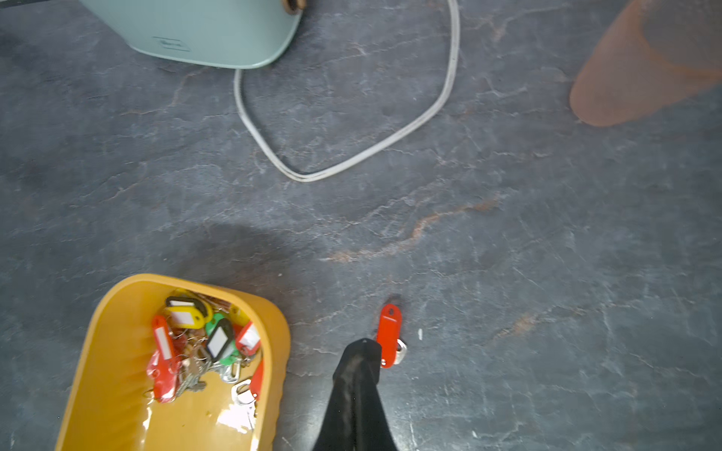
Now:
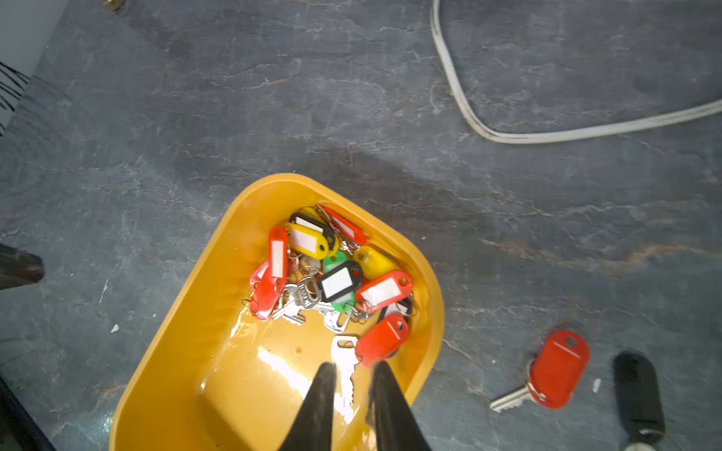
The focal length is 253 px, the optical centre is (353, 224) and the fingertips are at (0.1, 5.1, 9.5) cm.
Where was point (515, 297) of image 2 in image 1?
[353, 293]
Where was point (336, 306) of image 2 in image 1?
[225, 361]
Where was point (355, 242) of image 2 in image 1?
[224, 302]
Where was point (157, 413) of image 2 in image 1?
out of view
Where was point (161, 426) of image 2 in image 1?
out of view
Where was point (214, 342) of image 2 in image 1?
[129, 443]
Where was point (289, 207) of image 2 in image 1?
[159, 296]
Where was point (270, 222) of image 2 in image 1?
[149, 314]
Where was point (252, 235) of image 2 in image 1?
[133, 332]
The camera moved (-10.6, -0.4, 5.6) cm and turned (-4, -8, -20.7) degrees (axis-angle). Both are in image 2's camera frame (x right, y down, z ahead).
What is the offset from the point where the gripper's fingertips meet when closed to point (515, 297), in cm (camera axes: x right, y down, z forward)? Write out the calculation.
In image 1: (353, 293)
Lens distortion: small
With the camera's turn undone = (353, 293) rotated by (4, 8, 20.7) degrees = (366, 277)
Parallax in x = 366 - 515 = -149 px
Pixels from centre = 366 - 353 = 13 px
Depth = (focal length × move right - pixels from centre × move ahead) / parallax = (253 × (-10.6) - 13 × 5.6) / (-149) = (-2681.8 - 72.8) / (-149) = -2754.6 / (-149) = 18.5 cm
Right of the camera ≈ 11.9 cm
Down from the camera ≈ 5.0 cm
Offset = (right, down, depth) - fingertips = (11.9, 5.0, 18.5) - (0.1, 5.1, 9.5) = (11.8, -0.1, 9.0) cm
Would closing now pinch that exact spot? no
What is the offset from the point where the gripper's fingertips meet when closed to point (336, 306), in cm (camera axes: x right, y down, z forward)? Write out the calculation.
In image 1: (225, 361)
Lens distortion: small
With the camera's turn undone = (225, 361) rotated by (4, 8, 20.7) degrees = (236, 289)
Parallax in x = 236 - 336 = -100 px
Pixels from centre = 236 - 353 = -117 px
Depth = (focal length × move right - pixels from centre × move ahead) / parallax = (253 × (-10.6) - (-117) × 5.6) / (-100) = (-2681.8 - (-655.2)) / (-100) = -2026.6 / (-100) = 20.3 cm
Right of the camera ≈ -1.3 cm
Down from the camera ≈ 6.1 cm
Offset = (right, down, depth) - fingertips = (-1.3, 6.1, 20.3) - (0.1, 5.1, 9.5) = (-1.4, 1.0, 10.8) cm
Would closing now pinch that exact spot? no
